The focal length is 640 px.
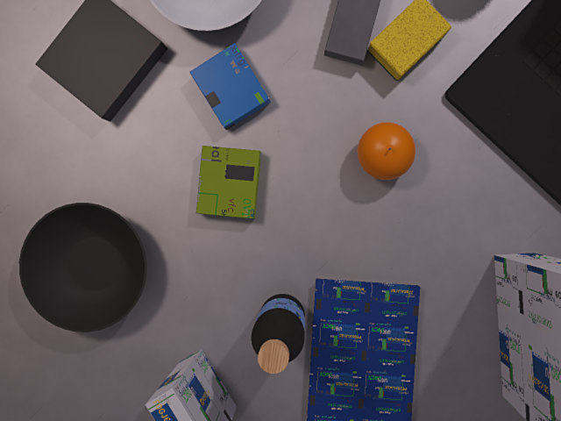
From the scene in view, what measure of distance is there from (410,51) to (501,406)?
0.477m

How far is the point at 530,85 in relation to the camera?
2.692 feet

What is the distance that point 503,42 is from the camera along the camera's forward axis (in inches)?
32.34

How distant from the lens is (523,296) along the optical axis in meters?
0.729

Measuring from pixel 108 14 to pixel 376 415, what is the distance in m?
0.623

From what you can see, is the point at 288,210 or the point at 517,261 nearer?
the point at 517,261

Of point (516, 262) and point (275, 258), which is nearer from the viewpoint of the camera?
point (516, 262)

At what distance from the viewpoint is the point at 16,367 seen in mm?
866

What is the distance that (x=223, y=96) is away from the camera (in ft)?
2.693

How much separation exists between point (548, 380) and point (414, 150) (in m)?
0.303

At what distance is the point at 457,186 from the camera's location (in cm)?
83.8

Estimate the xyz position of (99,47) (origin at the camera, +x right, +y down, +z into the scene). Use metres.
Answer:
(-0.233, -0.209, 0.819)

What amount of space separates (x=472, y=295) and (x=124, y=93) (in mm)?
527

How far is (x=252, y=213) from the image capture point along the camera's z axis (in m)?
0.822

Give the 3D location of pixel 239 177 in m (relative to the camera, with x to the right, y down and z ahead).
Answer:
(-0.053, -0.042, 0.822)

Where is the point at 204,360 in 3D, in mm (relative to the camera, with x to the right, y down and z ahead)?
(-100, 198, 838)

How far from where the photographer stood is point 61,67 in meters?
0.821

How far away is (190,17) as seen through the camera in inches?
32.62

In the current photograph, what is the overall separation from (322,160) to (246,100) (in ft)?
0.417

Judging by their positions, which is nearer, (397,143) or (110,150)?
(397,143)

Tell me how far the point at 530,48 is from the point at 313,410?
1.795ft
